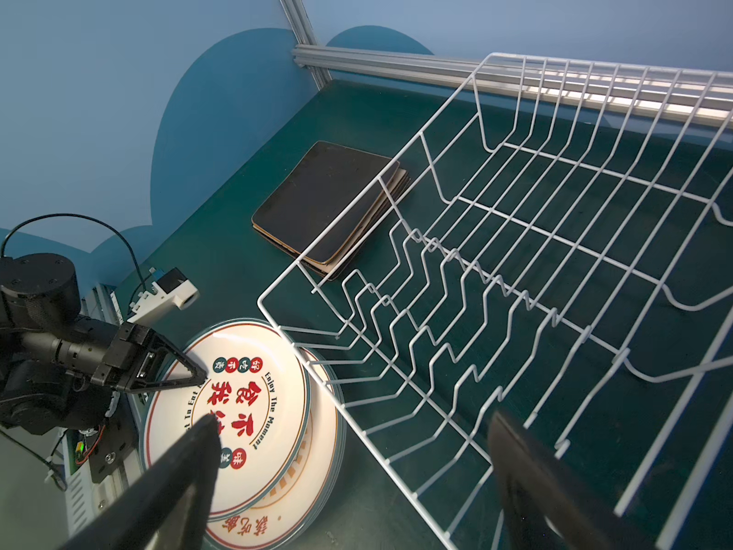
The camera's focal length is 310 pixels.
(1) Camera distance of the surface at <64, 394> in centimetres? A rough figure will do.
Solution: Its depth is about 40cm.
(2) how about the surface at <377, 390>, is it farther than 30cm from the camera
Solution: Yes
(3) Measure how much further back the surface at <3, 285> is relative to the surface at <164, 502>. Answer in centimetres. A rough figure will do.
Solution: The surface at <3, 285> is farther by 22cm.
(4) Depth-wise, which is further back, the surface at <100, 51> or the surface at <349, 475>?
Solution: The surface at <100, 51>, it's more distant.
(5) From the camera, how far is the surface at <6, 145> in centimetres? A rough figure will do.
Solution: I'd say 48cm.
